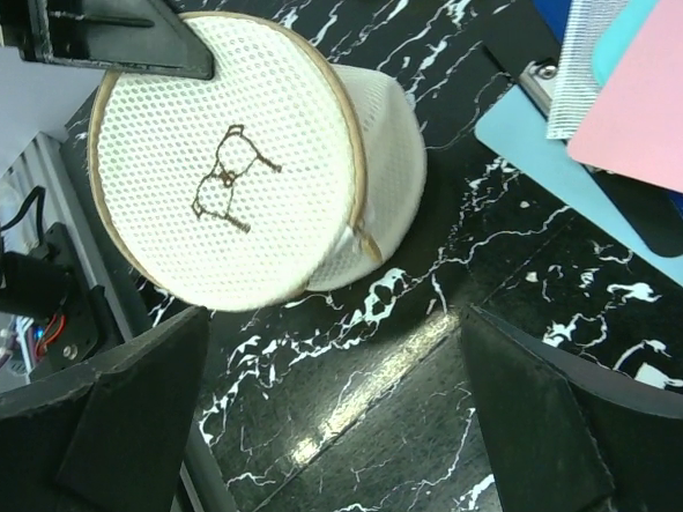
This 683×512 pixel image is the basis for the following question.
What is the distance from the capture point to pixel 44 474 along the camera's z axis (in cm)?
6.6

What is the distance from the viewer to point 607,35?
0.284 meters

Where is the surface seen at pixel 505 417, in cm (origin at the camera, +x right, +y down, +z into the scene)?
(4.0, 3.9, 10.9)

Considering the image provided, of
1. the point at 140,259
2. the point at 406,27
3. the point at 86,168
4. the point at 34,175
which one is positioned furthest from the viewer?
the point at 34,175

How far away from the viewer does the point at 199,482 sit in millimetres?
339

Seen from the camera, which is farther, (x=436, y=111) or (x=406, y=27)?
(x=406, y=27)

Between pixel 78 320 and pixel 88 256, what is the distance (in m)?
0.079

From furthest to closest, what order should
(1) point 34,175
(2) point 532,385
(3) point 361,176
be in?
1. (1) point 34,175
2. (3) point 361,176
3. (2) point 532,385

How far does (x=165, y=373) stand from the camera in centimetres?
11.2

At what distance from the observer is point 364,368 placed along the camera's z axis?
1.008 feet

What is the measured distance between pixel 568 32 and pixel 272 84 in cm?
20.4

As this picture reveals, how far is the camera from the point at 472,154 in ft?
1.052

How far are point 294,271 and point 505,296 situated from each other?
133mm

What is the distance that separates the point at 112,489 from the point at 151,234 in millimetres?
193

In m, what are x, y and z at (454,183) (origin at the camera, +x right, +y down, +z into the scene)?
(0.080, -0.051, 0.320)

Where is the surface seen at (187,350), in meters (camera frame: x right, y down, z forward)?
(-0.044, 0.027, 0.127)

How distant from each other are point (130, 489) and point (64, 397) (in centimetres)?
2.9

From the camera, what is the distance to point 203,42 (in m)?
0.228

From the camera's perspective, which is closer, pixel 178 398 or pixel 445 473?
pixel 178 398

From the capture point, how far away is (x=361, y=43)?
1.334 ft

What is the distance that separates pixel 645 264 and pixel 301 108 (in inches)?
8.08

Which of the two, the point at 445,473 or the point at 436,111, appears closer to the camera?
the point at 445,473

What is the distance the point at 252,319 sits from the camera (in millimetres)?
364
